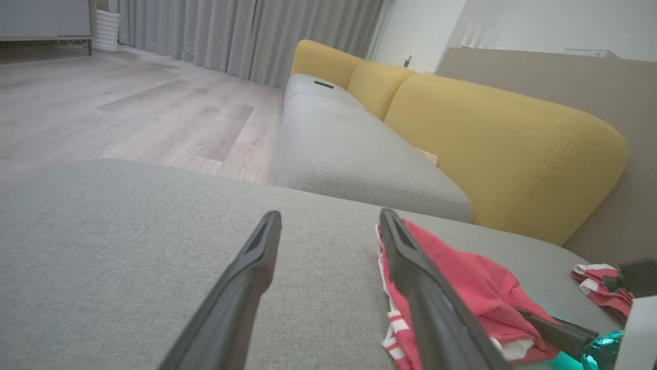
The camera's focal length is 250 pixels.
Between point column 182, row 130 and point column 374, row 74, the greater distance from the camera belongs to point column 374, row 74.
Judging by eye, point column 147, row 64 is 2.41 m from the camera.
The straight-line distance between point column 162, row 170 and point column 511, row 68 is 1.48 m.
Point column 438, row 18 lies at roughly 1.83 m from the camera.
The nearer to the camera, of point column 511, row 68 and point column 78, row 31, is point column 511, row 68.
